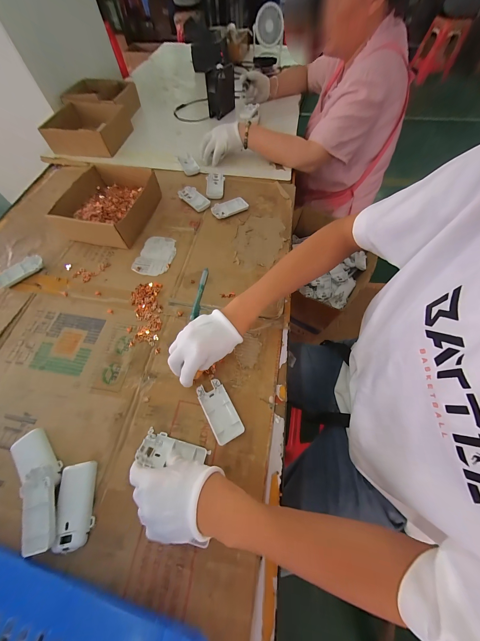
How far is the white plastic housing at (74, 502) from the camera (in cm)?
31.0
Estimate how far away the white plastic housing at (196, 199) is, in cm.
60.7
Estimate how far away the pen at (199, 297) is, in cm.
47.1
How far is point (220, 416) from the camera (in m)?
0.35
